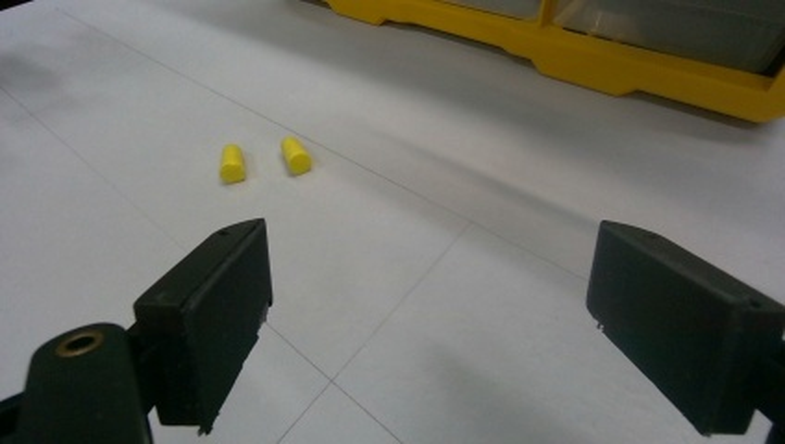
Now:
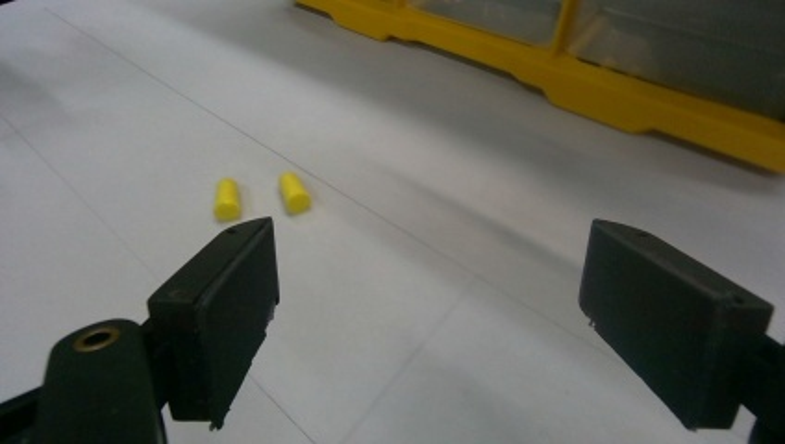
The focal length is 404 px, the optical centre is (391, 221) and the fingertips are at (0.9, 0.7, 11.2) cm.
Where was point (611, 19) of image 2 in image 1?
out of view
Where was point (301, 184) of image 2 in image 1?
[302, 147]
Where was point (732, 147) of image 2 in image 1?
[713, 100]
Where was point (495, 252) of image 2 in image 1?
[488, 202]
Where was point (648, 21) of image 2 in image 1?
out of view
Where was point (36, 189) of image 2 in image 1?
[50, 162]
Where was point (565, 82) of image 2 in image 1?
[552, 50]
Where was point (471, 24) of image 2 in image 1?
[461, 3]
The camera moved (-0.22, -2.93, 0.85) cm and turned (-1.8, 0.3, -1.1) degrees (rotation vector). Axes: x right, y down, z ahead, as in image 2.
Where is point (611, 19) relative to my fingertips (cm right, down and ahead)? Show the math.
Match in image 1: out of view, so can't triangulate
Depth ≈ 21.4 cm
Right of the camera ≈ 11.8 cm
Down from the camera ≈ -10.8 cm
From the fingertips = (right, down, depth) − fingertips = (11.8, -10.8, 21.4) − (0.9, 0.7, 11.2) = (10.9, -11.5, 10.2) cm
If I closed now, would that point be between the fingertips? no
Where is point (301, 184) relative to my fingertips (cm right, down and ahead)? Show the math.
Match in image 1: (302, 147)
Lens distortion: small
With the camera's turn undone = (302, 147) rotated by (1.8, -0.3, 1.1) degrees = (301, 132)
Parallax in y = 132 − 184 = -52 px
Pixels from centre = 132 − 221 = -89 px
Depth = (focal length × move down − pixels from centre × move ahead) / parallax = (404 × (-2.93) − (-89) × 0.85) / (-52) = (-1183.72 − (-75.65)) / (-52) = -1108.07 / (-52) = 21.3 cm
Right of the camera = (x − centre x) × depth / focal length = (301 − 391) × 21.3 / 404 = -4.7 cm
Down from the camera = (y − centre y) × depth / focal length = (184 − 221) × 21.3 / 404 = -2.0 cm
From the fingertips = (right, down, depth) − fingertips = (-4.7, -2.0, 21.3) − (0.9, 0.7, 11.2) = (-5.6, -2.7, 10.1) cm
If I closed now, would that point be between the fingertips? no
